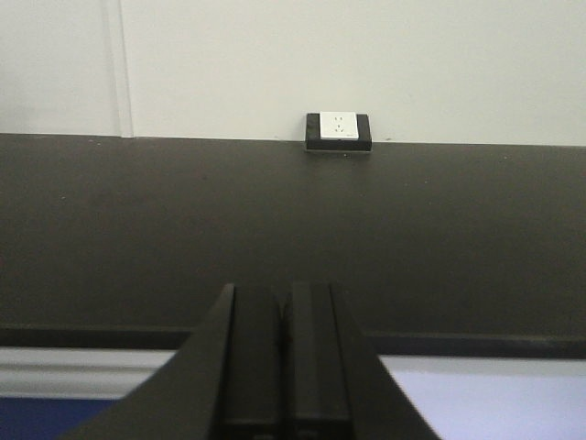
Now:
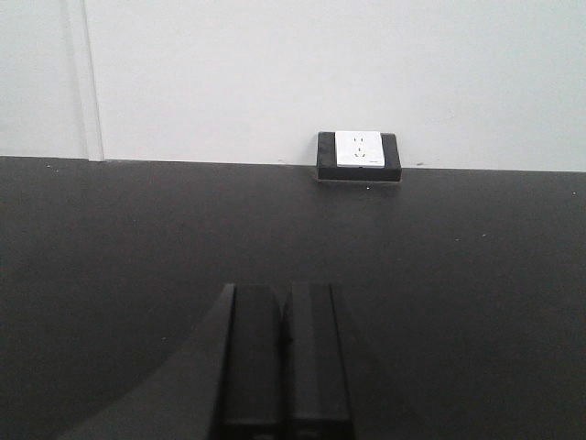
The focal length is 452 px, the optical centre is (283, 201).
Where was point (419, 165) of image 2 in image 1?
[387, 140]
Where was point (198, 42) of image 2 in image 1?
[210, 41]
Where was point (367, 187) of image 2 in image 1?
[345, 155]
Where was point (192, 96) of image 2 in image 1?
[205, 84]
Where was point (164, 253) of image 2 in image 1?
[193, 192]
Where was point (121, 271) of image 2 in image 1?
[165, 201]
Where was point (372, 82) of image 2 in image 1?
[348, 73]
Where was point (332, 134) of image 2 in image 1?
[318, 114]
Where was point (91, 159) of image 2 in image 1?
[122, 136]
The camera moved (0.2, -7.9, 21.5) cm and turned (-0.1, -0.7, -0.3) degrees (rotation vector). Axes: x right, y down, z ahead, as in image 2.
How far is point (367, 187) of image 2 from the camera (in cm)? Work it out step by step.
Match in image 1: (345, 155)
Lens distortion: small
With the camera's turn undone = (345, 155) rotated by (0.1, 0.7, 0.3) degrees = (351, 154)
Parallax in y = 154 − 187 = -33 px
Pixels from centre = 154 − 201 = -47 px
Depth = (focal length × move down − pixels from centre × move ahead) / parallax = (452 × (-7.9) − (-47) × 21.5) / (-33) = (-3570.8 − (-1010.5)) / (-33) = -2560.3 / (-33) = 77.6 cm
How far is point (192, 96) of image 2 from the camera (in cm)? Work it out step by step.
Match in image 1: (205, 84)
Lens distortion: small
With the camera's turn undone = (205, 84) rotated by (0.1, 0.7, 0.3) degrees = (211, 83)
Parallax in x = 211 − 192 = 19 px
Pixels from centre = 211 − 283 = -72 px
Depth = (focal length × move right − pixels from centre × move ahead) / parallax = (452 × 0.2 − (-72) × 21.5) / 19 = (90.4 − (-1548)) / 19 = 1638.4 / 19 = 86.2 cm
